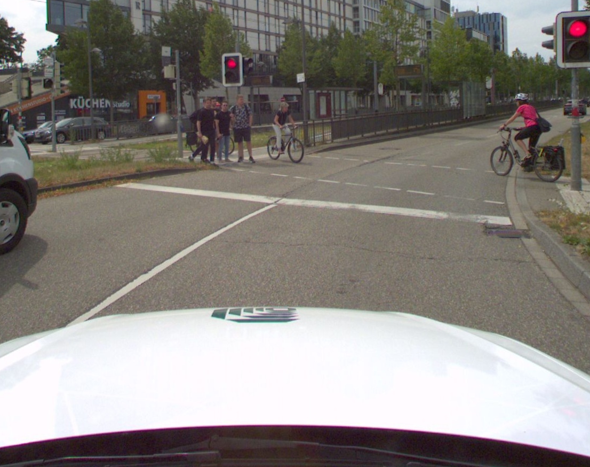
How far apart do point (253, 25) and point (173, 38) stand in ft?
112

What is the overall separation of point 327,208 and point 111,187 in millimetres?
4291

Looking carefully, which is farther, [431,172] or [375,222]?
[431,172]

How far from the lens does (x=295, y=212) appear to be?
7673 millimetres

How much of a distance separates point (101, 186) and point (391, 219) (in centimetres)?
549

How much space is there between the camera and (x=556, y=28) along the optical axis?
9.18 metres

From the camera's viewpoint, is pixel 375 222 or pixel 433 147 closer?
pixel 375 222

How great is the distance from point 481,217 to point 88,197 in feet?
20.0

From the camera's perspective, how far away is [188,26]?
43.1 m

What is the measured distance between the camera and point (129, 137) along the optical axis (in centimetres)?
2692

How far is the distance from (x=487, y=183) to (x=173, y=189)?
623 centimetres

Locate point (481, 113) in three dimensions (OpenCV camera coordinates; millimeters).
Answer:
(14407, -9284, 40898)

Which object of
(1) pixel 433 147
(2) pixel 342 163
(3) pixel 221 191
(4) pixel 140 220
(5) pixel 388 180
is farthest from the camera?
(1) pixel 433 147

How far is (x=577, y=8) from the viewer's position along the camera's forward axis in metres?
9.22

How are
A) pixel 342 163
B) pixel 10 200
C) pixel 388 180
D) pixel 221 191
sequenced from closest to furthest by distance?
pixel 10 200, pixel 221 191, pixel 388 180, pixel 342 163

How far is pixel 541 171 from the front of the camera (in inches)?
427

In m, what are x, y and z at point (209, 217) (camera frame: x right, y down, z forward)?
(-1.22, -0.23, 7.23)

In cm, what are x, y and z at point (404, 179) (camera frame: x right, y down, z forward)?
(224, -115, 1116)

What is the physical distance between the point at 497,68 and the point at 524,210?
48.9m

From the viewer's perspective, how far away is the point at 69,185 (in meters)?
9.17

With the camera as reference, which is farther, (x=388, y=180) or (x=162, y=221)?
(x=388, y=180)

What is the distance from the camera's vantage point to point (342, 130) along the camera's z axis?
2059 cm

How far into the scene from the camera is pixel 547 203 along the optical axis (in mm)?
8385
